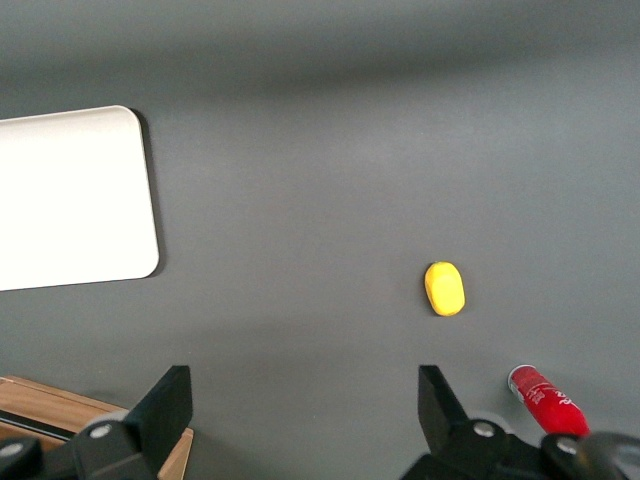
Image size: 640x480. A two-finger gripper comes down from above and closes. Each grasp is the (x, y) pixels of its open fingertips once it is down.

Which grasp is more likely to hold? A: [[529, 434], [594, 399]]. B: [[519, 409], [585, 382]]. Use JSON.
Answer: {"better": "A", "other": "misses"}

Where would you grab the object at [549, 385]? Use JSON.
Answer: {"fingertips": [[526, 420], [597, 409]]}

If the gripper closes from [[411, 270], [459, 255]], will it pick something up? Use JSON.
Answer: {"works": false, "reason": "slips"}

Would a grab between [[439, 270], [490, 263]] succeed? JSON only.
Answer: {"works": false, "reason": "finger_hits_object"}

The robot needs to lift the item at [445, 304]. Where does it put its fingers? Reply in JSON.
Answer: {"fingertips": [[419, 291], [465, 282]]}

